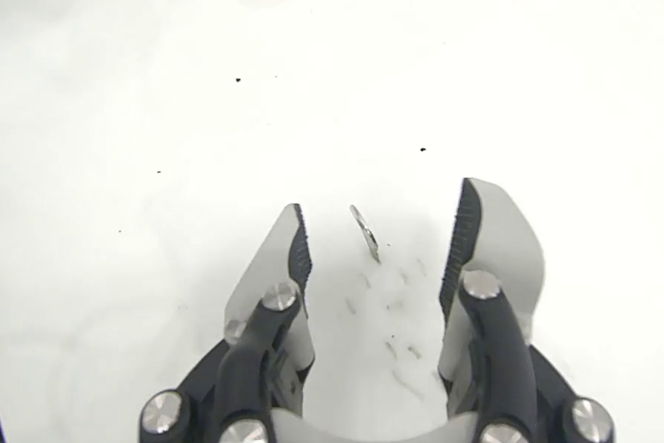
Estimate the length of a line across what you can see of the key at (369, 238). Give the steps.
Actual size ~ 2.8 cm
Opposite edges: (353, 204), (380, 262)
Size in pixels = sqrt((380 - 353)**2 + (262 - 204)**2) = 64 px
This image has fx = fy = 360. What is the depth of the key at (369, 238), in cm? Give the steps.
Distance from the camera = focal length * actual size / size in pixels = 360 * 2.8 / 64 = 15.7 cm
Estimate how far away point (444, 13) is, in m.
0.18
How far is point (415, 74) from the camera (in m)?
0.18
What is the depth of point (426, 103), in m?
0.17
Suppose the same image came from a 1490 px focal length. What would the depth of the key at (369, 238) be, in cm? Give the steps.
Distance from the camera = focal length * actual size / size in pixels = 1490 * 2.8 / 64 = 65.2 cm
